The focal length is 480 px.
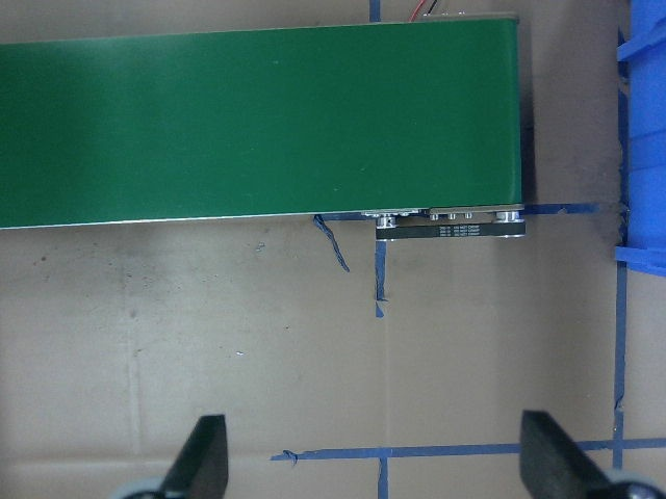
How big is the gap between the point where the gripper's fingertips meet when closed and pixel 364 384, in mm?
330

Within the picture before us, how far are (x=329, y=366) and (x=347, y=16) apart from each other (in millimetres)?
338

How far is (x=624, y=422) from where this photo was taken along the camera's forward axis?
1.590 ft

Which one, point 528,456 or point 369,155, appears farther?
point 369,155

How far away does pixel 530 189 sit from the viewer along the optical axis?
46.8 cm

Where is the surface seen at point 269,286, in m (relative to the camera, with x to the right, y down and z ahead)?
(-0.065, 0.036, 0.473)

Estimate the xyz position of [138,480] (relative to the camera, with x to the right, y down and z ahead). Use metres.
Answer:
(-0.198, 0.234, 0.487)

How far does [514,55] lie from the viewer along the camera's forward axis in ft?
1.293

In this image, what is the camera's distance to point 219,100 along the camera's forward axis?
0.394m

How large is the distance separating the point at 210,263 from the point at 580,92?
0.392 m

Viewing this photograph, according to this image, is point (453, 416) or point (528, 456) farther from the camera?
point (453, 416)

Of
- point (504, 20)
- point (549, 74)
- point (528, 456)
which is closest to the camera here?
point (528, 456)

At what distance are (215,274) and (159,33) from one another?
235 millimetres

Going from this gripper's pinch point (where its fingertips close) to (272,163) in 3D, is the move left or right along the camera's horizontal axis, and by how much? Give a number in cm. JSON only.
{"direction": "left", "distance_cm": 6.3}

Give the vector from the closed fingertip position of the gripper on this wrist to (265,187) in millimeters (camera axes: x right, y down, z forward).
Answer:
(-69, -108, 237)

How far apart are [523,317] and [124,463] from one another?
0.424 m

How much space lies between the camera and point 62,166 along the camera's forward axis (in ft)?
1.297

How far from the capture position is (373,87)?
394mm

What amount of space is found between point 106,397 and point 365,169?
13.40 inches

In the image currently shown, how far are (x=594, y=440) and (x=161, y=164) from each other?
0.489 meters

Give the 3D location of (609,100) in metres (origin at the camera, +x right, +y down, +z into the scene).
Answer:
(0.263, -0.143, 0.462)

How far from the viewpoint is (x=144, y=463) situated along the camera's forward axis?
0.485 metres

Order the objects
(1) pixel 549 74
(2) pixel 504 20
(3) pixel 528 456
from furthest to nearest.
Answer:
(1) pixel 549 74
(2) pixel 504 20
(3) pixel 528 456

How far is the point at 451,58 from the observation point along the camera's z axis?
1.288ft

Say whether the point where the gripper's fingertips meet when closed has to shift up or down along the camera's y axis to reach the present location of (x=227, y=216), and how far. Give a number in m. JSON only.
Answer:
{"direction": "up", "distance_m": 0.084}

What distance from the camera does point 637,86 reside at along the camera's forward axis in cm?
44.7
